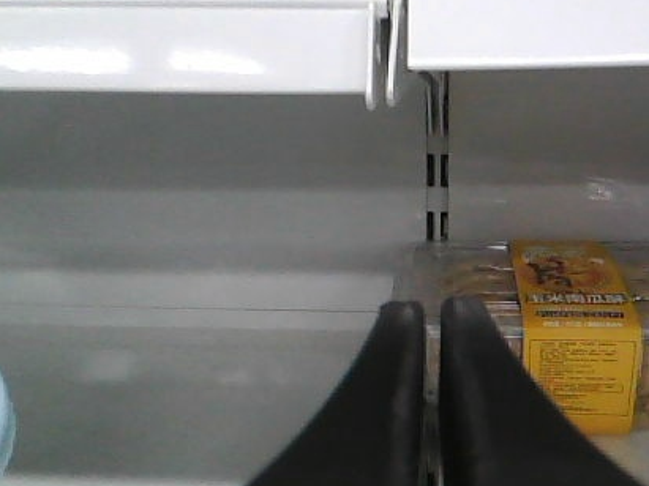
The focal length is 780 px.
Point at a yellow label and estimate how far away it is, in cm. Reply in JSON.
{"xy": [580, 317], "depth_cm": 48.6}
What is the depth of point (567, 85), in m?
0.61
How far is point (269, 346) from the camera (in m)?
0.65
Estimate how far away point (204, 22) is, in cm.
26.1
